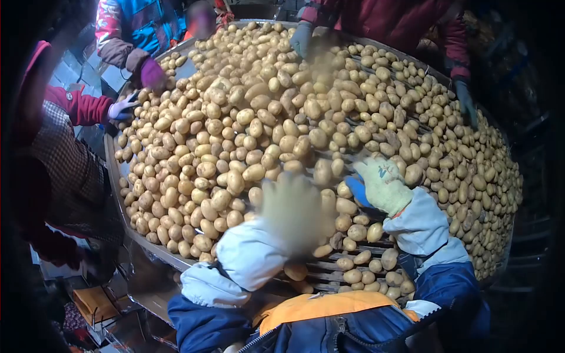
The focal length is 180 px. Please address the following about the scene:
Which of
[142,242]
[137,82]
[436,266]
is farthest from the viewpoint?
[137,82]

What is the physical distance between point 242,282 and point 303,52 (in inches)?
26.49

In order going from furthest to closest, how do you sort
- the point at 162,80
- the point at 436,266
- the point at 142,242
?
the point at 162,80 → the point at 142,242 → the point at 436,266

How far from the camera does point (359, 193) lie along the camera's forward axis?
35.5 cm

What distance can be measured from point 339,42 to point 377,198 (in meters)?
0.674

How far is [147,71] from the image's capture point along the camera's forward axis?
463 mm

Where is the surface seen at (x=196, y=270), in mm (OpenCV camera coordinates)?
(-155, 173, 261)

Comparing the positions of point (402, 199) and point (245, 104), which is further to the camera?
point (245, 104)

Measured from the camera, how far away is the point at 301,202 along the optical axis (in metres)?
0.409

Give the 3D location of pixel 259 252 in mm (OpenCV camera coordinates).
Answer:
(-39, 131, 275)

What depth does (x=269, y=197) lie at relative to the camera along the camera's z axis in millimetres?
398

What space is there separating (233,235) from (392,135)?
497mm

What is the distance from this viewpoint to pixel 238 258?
0.270 meters

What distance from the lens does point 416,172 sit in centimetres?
41.8

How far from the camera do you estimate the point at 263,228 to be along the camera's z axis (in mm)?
319

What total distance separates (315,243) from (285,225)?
88 millimetres

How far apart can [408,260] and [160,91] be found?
3.055 feet

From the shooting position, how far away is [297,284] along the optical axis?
1.253ft

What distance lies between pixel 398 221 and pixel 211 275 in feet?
1.103

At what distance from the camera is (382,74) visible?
0.510m

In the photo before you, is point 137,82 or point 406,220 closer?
point 406,220

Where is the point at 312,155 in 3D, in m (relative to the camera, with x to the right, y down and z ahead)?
(0.077, -0.046, 0.472)
